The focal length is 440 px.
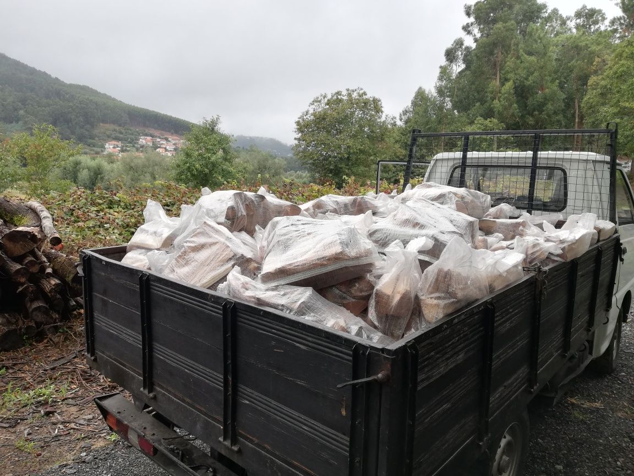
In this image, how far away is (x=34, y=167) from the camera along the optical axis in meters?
28.8

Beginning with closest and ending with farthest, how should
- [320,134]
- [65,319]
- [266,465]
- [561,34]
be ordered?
[266,465]
[65,319]
[320,134]
[561,34]

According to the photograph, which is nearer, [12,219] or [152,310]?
[152,310]

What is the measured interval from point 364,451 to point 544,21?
60208 mm

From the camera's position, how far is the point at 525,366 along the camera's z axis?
7.14 ft

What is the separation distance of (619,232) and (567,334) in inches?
65.5

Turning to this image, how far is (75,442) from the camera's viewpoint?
307 cm

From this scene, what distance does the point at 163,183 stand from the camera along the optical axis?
34.1ft

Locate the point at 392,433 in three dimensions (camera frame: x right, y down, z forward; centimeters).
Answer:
(22, 56, 127)

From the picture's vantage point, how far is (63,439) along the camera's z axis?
10.2ft

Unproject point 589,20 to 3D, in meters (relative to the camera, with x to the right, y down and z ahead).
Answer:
(30.95, -24.69, 50.38)

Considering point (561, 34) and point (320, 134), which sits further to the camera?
point (561, 34)

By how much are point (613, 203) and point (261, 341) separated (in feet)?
11.4

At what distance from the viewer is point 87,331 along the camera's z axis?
2588 mm

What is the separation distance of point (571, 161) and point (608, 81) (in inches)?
1205

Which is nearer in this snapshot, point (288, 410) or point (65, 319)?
point (288, 410)

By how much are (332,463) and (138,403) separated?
1463mm

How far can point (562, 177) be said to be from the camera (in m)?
3.97

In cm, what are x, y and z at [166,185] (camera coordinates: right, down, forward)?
(-354, -124, 1041)

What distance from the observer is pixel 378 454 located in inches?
50.8

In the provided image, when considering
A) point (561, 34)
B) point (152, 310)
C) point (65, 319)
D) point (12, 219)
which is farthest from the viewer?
point (561, 34)

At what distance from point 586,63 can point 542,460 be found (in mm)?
45212

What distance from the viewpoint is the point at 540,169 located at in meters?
4.08
